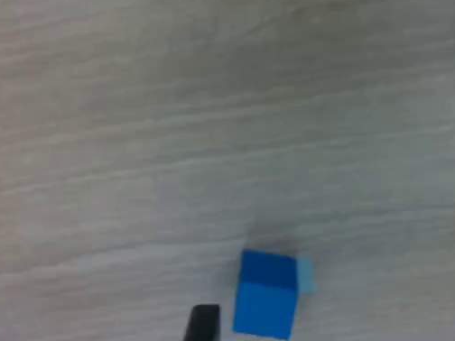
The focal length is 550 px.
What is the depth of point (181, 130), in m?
0.240
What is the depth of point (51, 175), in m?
0.249
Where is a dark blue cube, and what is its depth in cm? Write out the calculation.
Position in the image: (266, 302)
Edge pixels: (238, 291), (297, 298)
Size in pixels = √((297 - 238)² + (298 - 291)²) = 59 px
Physical size ≈ 2.5 cm
Distance from the camera = focal length · physical size / size in pixels = 550 · 2.5 / 59 = 23.3 cm
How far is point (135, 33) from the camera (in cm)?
22.8
